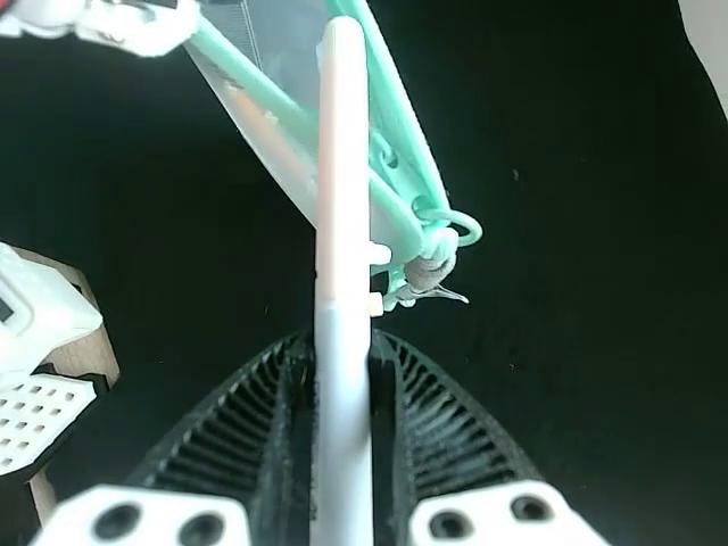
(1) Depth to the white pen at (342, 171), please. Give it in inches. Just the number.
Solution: 5.2
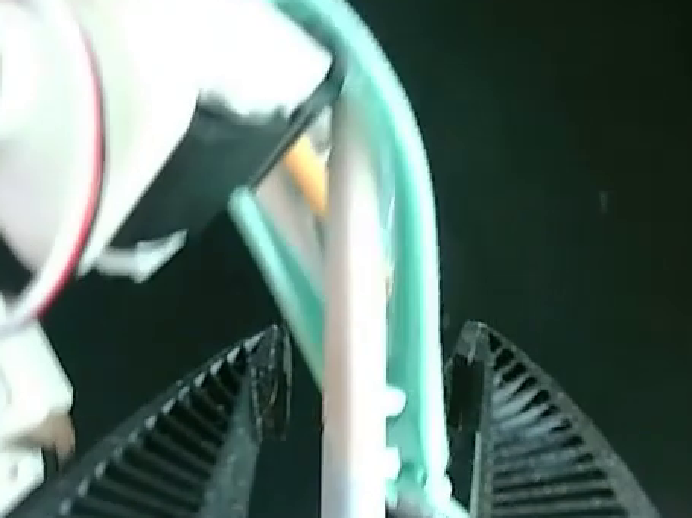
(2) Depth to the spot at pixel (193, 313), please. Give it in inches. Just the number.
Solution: 13.3
